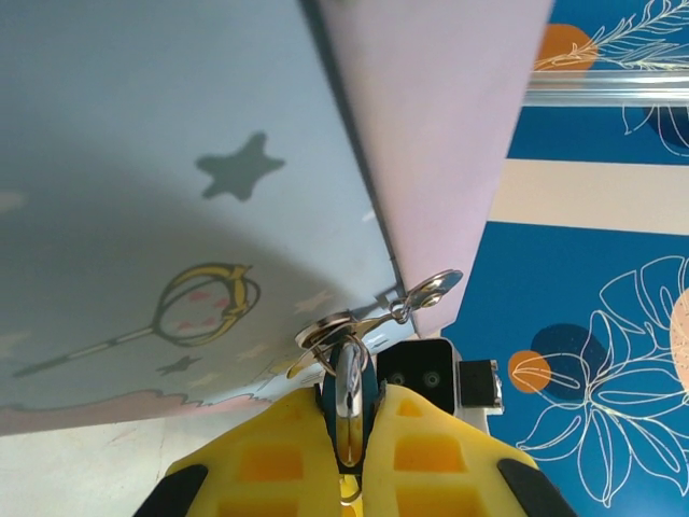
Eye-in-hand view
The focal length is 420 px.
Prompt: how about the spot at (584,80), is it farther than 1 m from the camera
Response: No.

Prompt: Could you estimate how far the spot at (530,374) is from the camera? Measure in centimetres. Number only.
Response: 62.6

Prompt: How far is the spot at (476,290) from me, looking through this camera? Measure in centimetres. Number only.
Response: 66.9

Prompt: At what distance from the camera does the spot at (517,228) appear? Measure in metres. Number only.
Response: 0.679

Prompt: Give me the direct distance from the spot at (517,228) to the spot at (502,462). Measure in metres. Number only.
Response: 0.671

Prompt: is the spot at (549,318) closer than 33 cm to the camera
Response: No.

